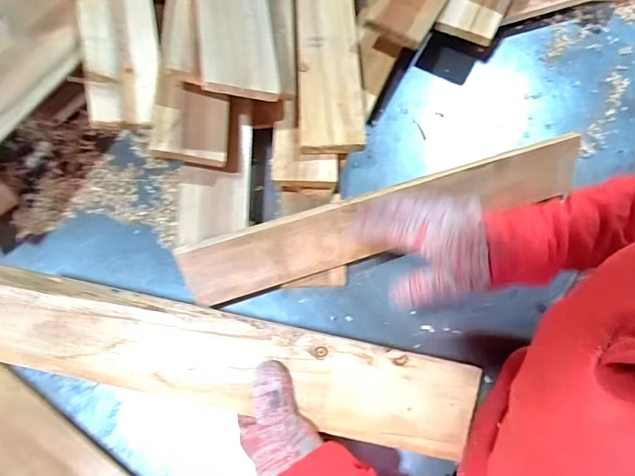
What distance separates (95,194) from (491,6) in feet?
2.018

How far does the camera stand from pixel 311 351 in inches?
14.22

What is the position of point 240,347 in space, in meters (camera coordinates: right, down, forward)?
(-0.065, 0.093, 0.361)

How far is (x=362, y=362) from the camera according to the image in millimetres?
361

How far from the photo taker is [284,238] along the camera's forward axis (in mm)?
474

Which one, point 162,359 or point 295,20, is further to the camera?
point 295,20

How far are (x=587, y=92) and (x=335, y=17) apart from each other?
383mm

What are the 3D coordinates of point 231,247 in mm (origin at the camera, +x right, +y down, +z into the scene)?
(-94, 10, 461)

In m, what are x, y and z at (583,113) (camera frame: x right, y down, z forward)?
(0.381, -0.178, 0.607)

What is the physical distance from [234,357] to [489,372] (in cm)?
30.9

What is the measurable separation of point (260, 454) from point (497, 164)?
15.73 inches

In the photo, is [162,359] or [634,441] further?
[162,359]

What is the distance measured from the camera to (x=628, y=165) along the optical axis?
57.9 cm

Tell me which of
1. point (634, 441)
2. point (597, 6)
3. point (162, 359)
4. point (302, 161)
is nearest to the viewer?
point (634, 441)

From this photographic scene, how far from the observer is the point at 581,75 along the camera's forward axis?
2.065 feet

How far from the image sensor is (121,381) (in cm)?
35.7

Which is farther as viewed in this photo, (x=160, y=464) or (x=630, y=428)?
(x=160, y=464)

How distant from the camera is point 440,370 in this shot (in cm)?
36.2

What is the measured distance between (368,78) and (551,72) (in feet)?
0.929

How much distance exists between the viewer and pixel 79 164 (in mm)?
575

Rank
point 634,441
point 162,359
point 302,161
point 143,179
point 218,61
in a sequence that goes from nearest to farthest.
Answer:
point 634,441 → point 162,359 → point 218,61 → point 302,161 → point 143,179

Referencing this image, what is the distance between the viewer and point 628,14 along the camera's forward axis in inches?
26.42

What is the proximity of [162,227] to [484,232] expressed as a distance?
0.391 m
